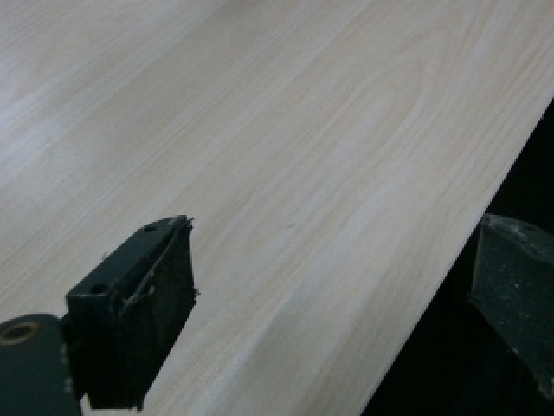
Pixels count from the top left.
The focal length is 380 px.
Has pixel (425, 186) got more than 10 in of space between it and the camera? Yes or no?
no
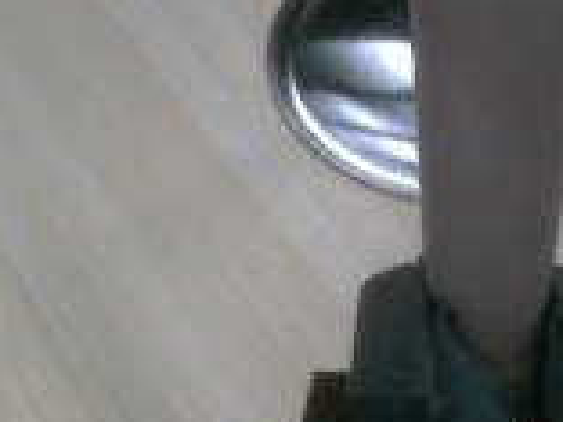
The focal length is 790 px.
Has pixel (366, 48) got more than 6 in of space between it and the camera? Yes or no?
yes
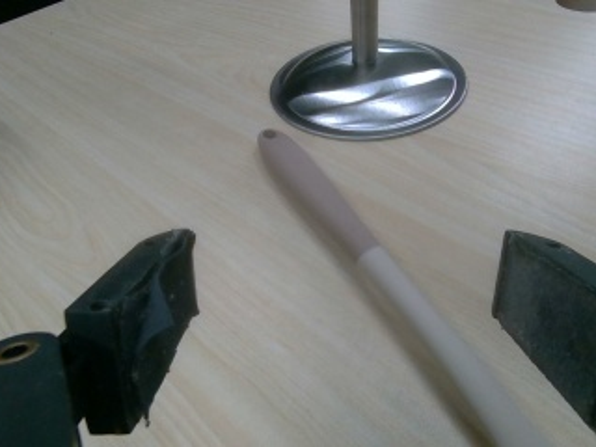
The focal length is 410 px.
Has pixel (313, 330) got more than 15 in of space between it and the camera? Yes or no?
no
